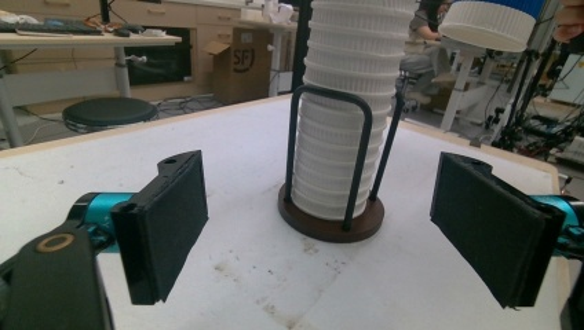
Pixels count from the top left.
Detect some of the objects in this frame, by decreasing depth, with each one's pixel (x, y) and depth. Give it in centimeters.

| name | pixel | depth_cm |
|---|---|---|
| cardboard box | [440, 101] | 316.4 |
| wooden drawer cabinet | [205, 33] | 271.6 |
| wooden drawer cabinet | [207, 15] | 266.3 |
| cardboard box | [241, 68] | 258.2 |
| white desk | [460, 96] | 249.8 |
| white desk | [278, 30] | 216.0 |
| wooden drawer cabinet | [75, 58] | 182.7 |
| white desk | [29, 88] | 145.0 |
| black keyboard | [51, 26] | 124.4 |
| black round stool | [91, 114] | 105.8 |
| black metal cup holder | [364, 226] | 27.3 |
| blue and white cup | [497, 25] | 24.6 |
| white desk | [248, 267] | 22.9 |
| white plastic cup stack | [356, 47] | 20.8 |

